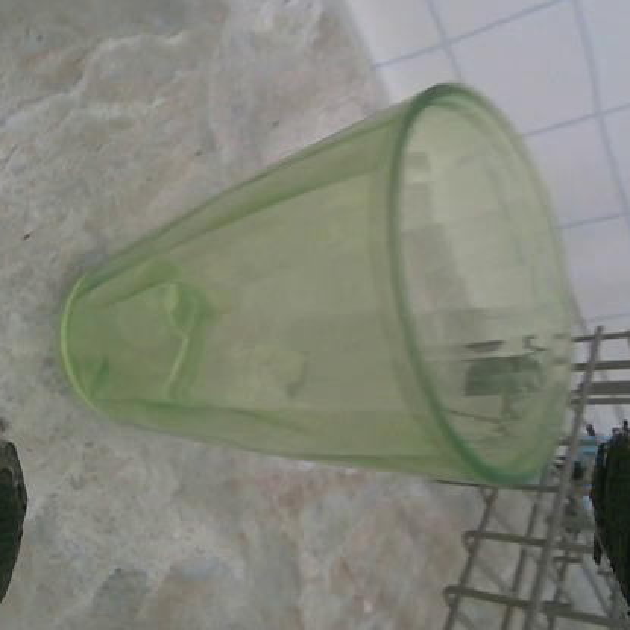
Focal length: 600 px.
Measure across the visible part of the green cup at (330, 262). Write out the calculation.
Actual size: about 7.1 cm
Edges: (300, 459), (351, 126)
Size in the image = sqrt((351 - 300)^2 + (459 - 126)^2) = 337 px
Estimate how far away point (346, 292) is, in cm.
10.0
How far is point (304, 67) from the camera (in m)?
0.323
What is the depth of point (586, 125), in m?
0.362
